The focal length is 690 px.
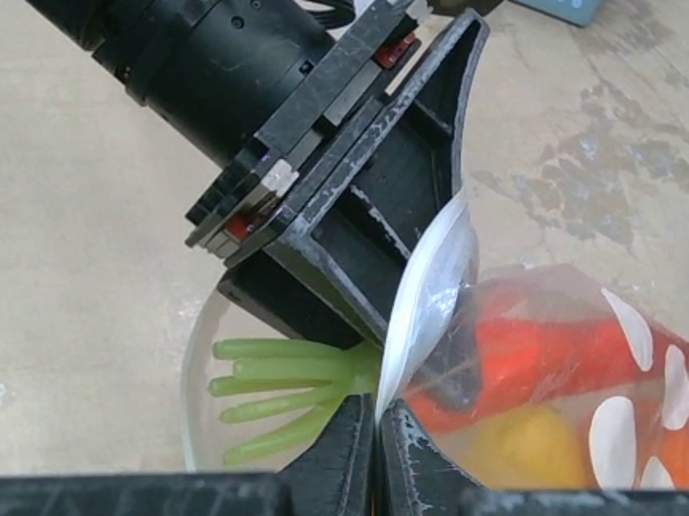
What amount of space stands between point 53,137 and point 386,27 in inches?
13.15

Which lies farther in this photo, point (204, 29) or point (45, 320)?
point (45, 320)

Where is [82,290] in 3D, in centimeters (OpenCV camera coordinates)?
(-14.8, 1.8, 40.3)

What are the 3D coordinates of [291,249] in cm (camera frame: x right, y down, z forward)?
(-1.4, -0.2, 18.1)

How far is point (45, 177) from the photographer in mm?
450

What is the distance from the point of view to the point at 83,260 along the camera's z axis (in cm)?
41.6

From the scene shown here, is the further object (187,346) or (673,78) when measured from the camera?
(673,78)

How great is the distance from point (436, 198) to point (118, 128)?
0.331 metres

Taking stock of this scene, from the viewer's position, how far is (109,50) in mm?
206

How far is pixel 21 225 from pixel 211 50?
10.98 inches

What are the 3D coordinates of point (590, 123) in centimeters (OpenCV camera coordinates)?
(19.0, -10.3, 51.8)

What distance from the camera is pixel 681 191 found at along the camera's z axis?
48.1cm

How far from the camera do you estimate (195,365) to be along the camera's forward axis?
372 millimetres

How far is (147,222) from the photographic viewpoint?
1.426 feet

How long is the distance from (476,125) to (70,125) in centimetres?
28.5

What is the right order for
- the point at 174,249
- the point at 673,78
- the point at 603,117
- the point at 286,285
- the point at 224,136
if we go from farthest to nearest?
the point at 673,78 → the point at 603,117 → the point at 174,249 → the point at 286,285 → the point at 224,136

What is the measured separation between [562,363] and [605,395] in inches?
0.61

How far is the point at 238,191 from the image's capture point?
0.620ft

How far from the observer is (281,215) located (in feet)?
0.581

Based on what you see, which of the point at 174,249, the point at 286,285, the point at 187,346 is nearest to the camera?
the point at 286,285

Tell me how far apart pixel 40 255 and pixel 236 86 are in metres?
0.263

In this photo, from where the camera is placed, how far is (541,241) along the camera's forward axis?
445 millimetres

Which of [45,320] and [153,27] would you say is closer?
[153,27]
